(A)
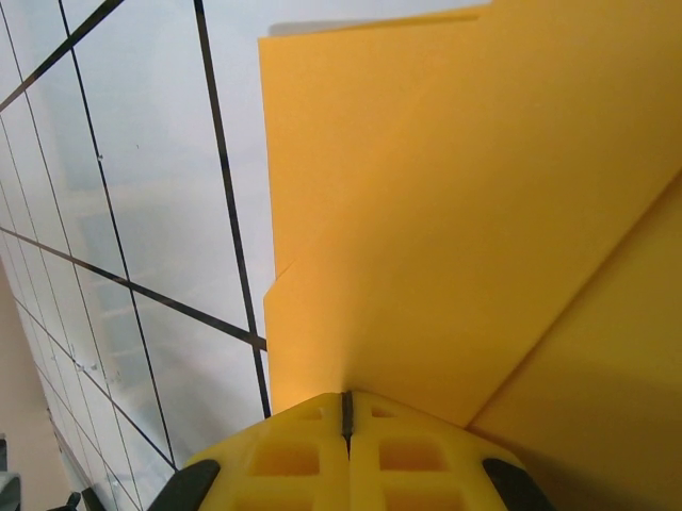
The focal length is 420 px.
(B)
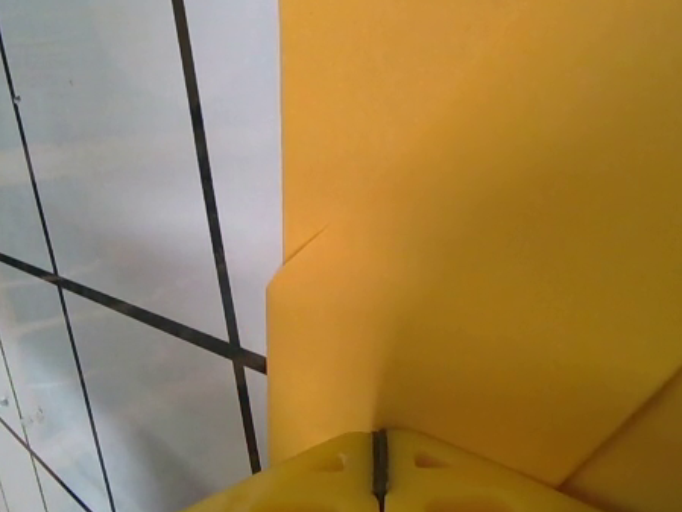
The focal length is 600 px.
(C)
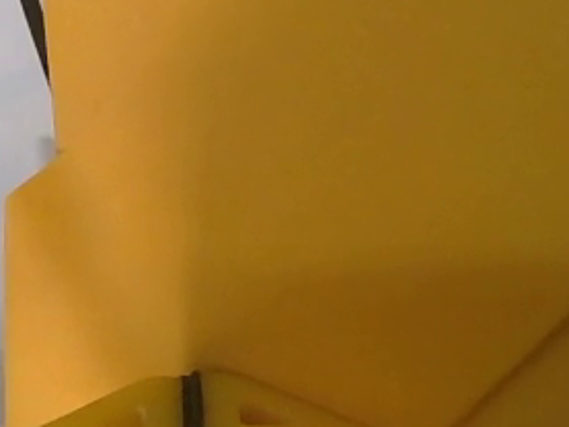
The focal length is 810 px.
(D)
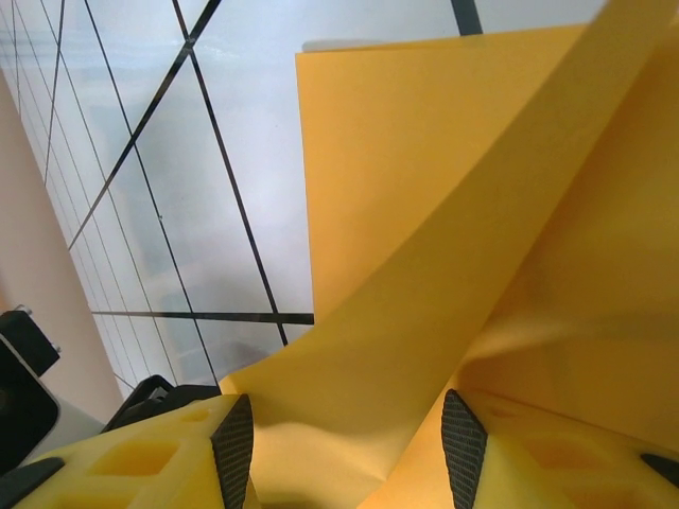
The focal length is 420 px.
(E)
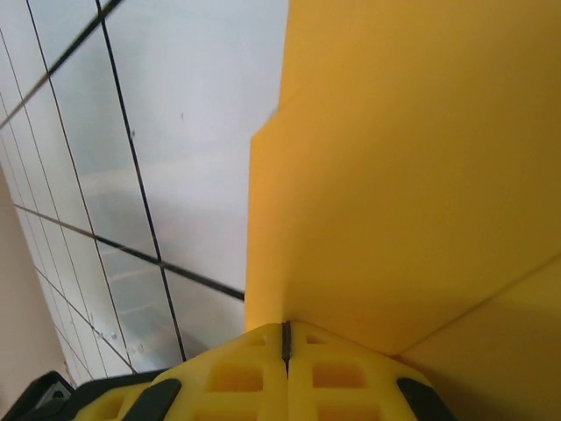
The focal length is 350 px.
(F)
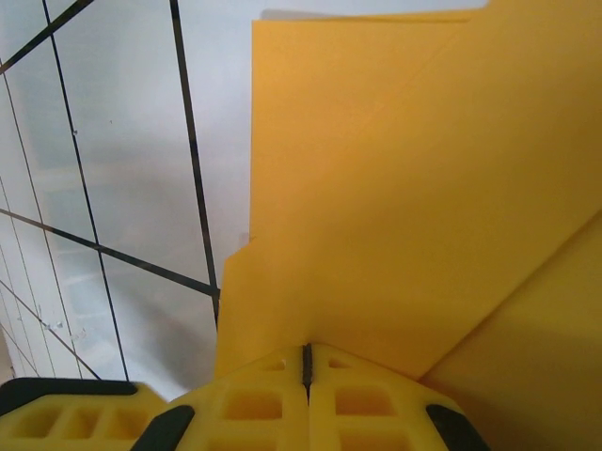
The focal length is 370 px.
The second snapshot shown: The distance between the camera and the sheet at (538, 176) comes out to 6 cm.
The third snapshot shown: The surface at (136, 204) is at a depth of 9 cm.
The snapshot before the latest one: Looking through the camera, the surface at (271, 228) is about 9 cm away.
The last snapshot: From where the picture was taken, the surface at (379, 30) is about 6 cm away.
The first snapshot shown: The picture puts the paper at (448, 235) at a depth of 7 cm.
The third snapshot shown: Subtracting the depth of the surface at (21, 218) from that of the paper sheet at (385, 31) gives -4 cm.
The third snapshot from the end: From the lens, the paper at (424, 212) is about 9 cm away.
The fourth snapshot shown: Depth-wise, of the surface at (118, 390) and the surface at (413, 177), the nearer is the surface at (413, 177).
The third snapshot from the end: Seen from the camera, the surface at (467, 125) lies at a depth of 7 cm.
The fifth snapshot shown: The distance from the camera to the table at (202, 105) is 10 cm.
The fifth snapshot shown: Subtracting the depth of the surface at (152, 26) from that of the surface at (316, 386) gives -4 cm.
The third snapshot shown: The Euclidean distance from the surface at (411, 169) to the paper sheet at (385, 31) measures 1 cm.
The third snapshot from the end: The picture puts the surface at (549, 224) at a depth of 7 cm.
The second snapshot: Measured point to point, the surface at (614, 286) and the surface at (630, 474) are 2 cm apart.
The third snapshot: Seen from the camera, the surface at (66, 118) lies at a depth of 9 cm.
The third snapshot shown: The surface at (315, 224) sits 8 cm from the camera.
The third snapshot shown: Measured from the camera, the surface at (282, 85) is 7 cm away.
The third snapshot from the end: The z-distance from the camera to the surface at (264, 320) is 16 cm.
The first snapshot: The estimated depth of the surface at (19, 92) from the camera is 24 cm.
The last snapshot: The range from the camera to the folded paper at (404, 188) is 7 cm.
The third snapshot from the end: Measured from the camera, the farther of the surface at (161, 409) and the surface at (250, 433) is the surface at (161, 409).
